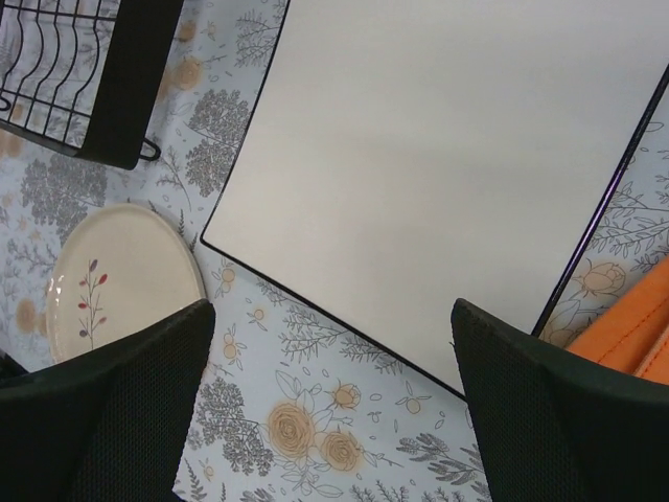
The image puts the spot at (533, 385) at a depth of 8.6 centimeters.
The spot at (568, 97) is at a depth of 18.9 centimeters.
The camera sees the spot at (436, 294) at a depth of 21.6 centimeters.
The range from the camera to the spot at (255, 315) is 31.7 centimeters.
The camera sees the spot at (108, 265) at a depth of 38.4 centimeters.
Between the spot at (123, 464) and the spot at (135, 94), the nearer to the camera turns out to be the spot at (123, 464).
